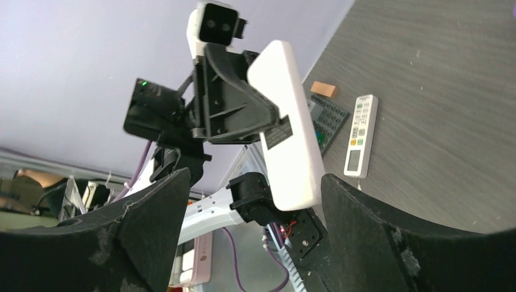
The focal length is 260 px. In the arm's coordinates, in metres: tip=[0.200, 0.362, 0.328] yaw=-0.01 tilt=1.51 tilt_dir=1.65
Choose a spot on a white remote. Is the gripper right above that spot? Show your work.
White remote: at (366, 104)
Spot straight below the gripper: (472, 249)
Offset right in the image ≈ -0.060 m
Offset up in the image ≈ 0.250 m
Image right, in the arm's axes = (cos(yaw), sin(yaw)) = (cos(-0.01), sin(-0.01)) = (1.000, -0.010)
Image up, in the arm's axes = (-sin(yaw), cos(yaw)) = (0.010, 1.000)
Move = offset right × image right + offset up × image up = -0.060 × (1.000, -0.010) + 0.250 × (0.010, 1.000) = (-0.057, 0.251) m
Goal = tip + move = (0.200, 0.362) + (-0.057, 0.251) = (0.143, 0.613) m
Length of the move = √((-0.057)² + 0.251²) = 0.257 m
Lined up (within 0.02 m)? 0.257 ≥ 0.02, so no
